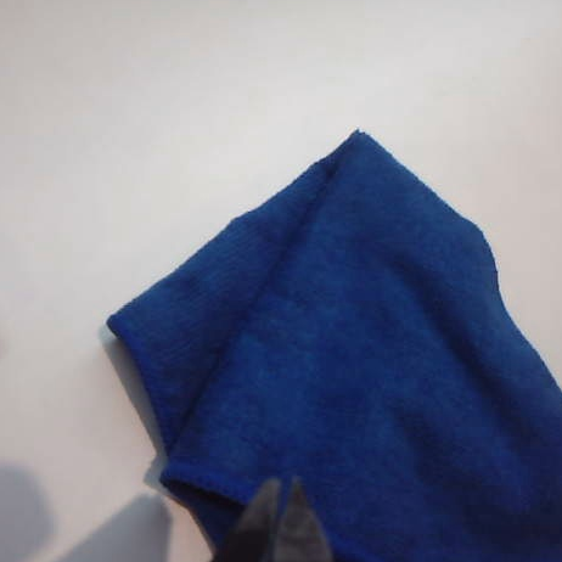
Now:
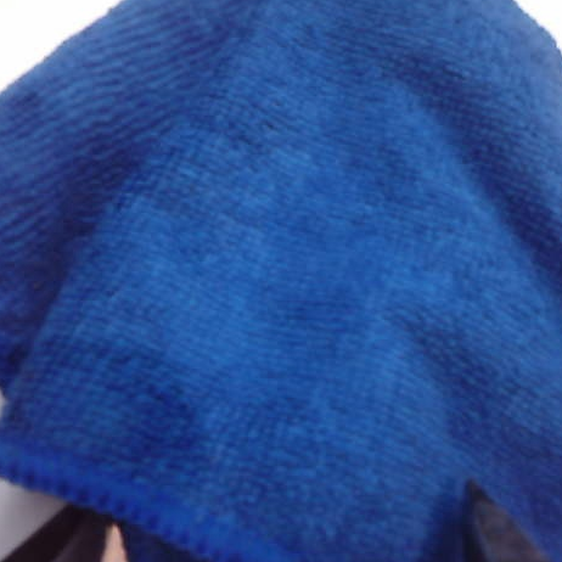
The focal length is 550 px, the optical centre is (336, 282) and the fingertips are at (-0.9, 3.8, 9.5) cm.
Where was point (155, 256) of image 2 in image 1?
[258, 367]
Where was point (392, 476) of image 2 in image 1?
[385, 493]
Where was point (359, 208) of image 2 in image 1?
[365, 341]
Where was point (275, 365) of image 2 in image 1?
[320, 431]
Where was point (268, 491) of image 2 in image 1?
[320, 498]
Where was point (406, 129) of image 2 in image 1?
[392, 295]
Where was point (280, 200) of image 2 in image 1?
[321, 336]
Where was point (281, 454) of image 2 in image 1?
[325, 479]
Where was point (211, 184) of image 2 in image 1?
[284, 327]
